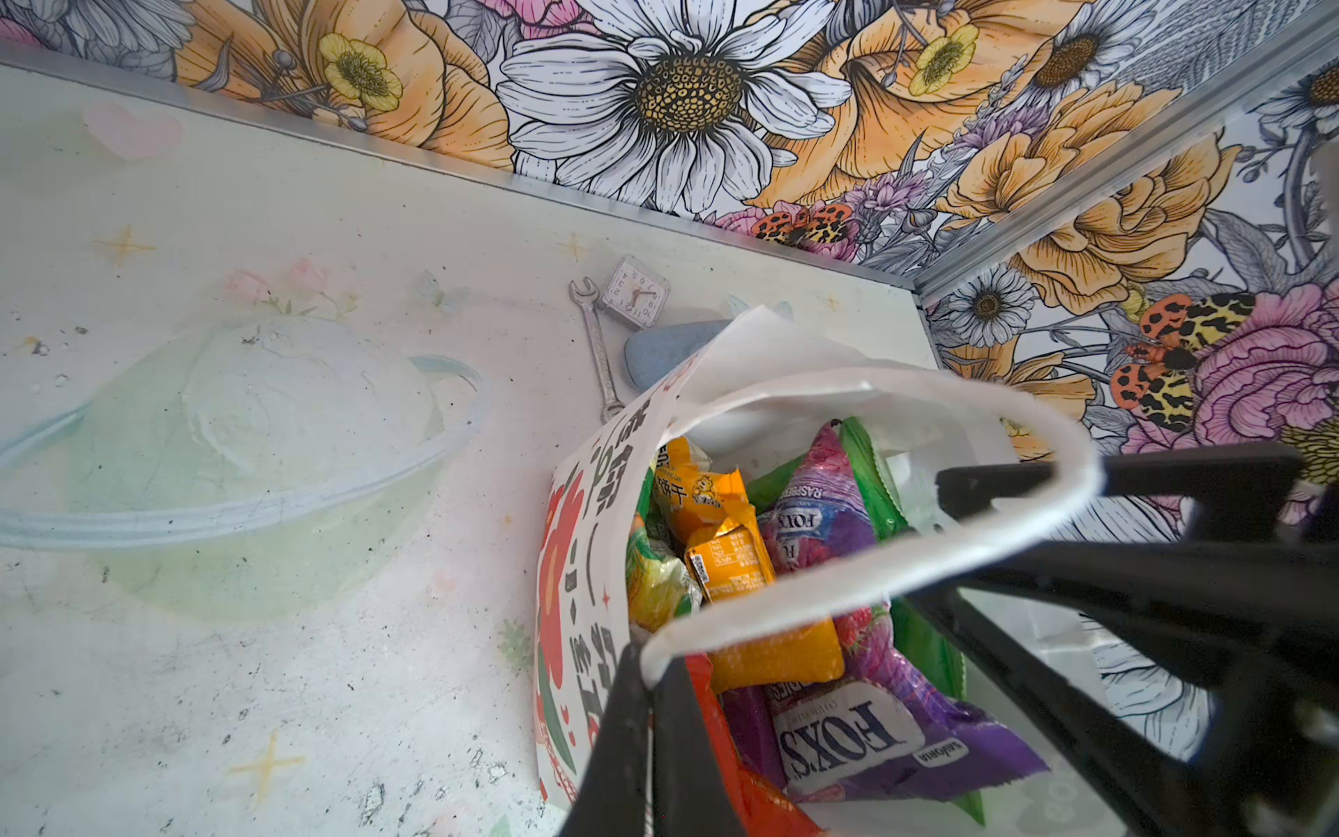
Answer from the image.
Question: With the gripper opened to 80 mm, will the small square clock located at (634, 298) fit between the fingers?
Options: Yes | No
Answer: Yes

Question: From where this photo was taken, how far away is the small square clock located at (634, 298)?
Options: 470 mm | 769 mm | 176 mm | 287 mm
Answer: 470 mm

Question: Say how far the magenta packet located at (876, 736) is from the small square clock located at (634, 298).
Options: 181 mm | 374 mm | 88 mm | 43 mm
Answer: 374 mm

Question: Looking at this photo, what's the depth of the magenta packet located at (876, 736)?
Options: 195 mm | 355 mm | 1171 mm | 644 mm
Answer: 195 mm

